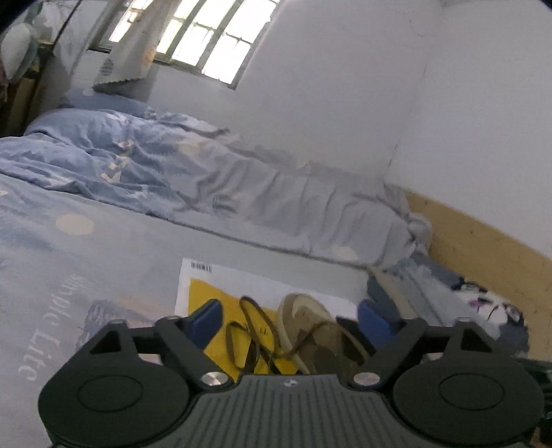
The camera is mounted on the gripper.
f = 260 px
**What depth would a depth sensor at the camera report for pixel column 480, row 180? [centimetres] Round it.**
103

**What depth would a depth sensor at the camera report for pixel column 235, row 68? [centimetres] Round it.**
119

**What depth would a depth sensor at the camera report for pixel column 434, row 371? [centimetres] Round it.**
6

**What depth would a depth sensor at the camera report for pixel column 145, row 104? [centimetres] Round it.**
94

